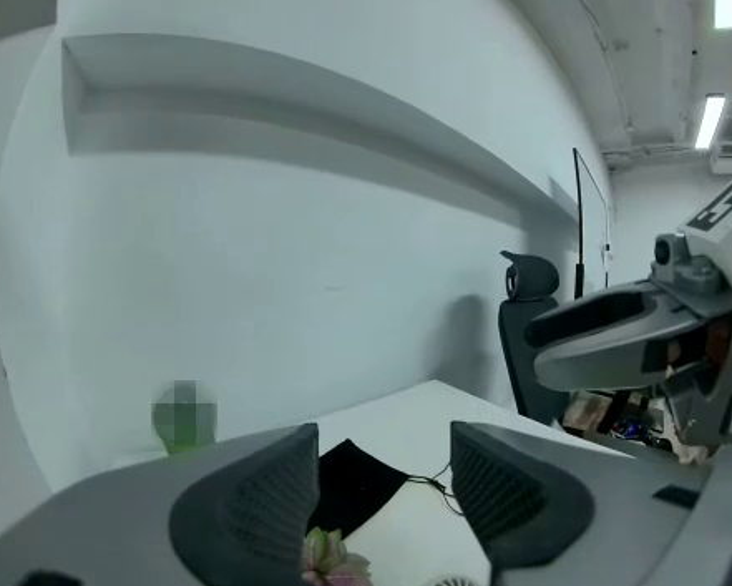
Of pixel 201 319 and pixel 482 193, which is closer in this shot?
pixel 201 319

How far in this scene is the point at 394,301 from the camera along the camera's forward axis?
2.292ft

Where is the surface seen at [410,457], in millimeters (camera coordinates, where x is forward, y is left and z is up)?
(383, -75, -287)

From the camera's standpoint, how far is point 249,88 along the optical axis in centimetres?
41.8

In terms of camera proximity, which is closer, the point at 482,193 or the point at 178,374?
the point at 178,374

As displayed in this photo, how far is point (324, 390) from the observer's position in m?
0.596

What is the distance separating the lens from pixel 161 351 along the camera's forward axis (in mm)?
404

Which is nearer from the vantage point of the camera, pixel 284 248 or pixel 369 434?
pixel 369 434

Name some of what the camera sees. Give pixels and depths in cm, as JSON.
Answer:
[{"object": "dark office chair", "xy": [528, 334], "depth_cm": 17.7}]

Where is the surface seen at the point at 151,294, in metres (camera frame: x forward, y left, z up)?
(0.393, 0.397, 0.000)

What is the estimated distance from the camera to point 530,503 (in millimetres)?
45

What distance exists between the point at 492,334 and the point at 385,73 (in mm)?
1012

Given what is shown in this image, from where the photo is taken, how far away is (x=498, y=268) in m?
1.003

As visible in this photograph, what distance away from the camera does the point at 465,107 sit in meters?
0.606

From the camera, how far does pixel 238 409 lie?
0.485 metres

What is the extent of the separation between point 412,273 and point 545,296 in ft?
1.709

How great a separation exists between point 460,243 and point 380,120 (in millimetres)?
487

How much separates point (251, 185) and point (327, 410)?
555 millimetres
